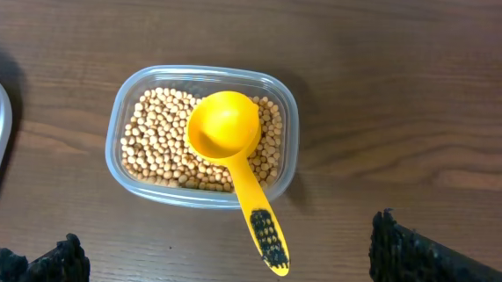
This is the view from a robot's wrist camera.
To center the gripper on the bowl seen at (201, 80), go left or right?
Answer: Left
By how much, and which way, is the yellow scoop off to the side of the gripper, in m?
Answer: Right 0.004 m
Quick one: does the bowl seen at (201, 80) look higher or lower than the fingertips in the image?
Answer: Higher
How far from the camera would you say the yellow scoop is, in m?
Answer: 0.263 m
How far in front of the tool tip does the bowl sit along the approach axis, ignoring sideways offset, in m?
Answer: 0.192 m
